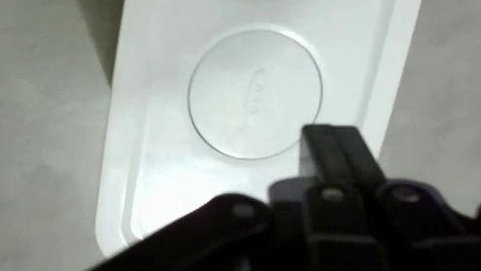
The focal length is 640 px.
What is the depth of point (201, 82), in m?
0.23
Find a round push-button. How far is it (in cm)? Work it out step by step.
Position in the image: (256, 94)
Edges: (211, 145), (295, 43)
Span in pixels = √((295 − 211)² + (145 − 43)²) = 132 px
Actual span ≈ 4.9 cm
Distance = focal length × actual span ÷ span in pixels = 640 × 4.9 ÷ 132 = 23.8 cm
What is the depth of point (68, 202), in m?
0.42
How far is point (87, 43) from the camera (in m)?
0.39
